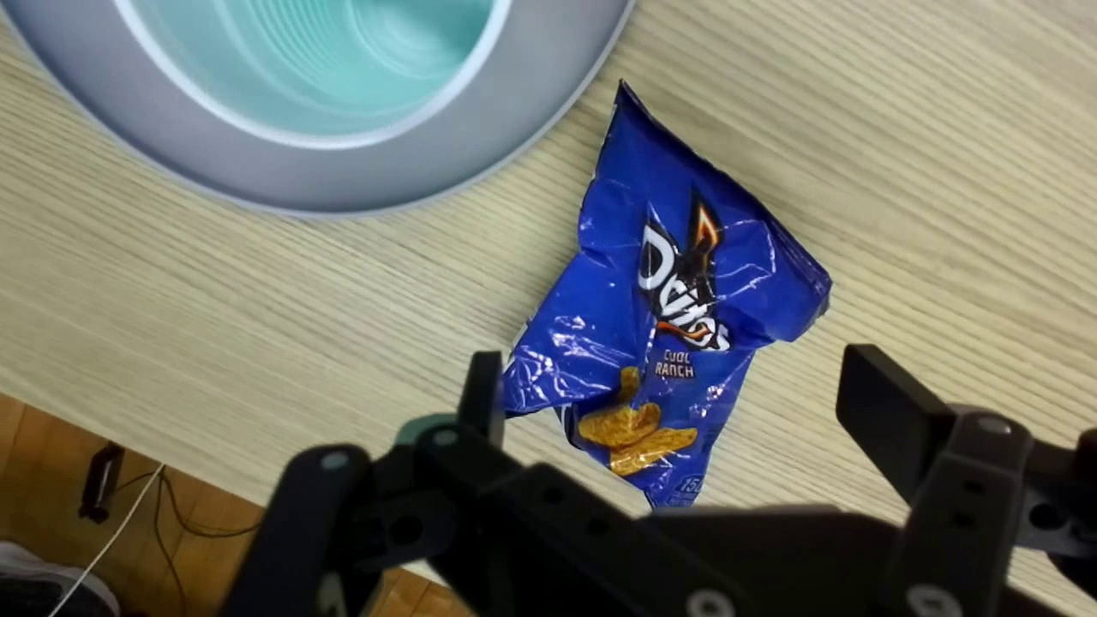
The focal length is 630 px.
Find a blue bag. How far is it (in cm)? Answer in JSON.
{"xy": [691, 284], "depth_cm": 22.2}
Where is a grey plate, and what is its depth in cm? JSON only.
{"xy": [279, 178], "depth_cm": 26.4}
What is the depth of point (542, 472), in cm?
9.7
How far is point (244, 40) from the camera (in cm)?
25.3
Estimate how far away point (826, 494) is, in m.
0.311
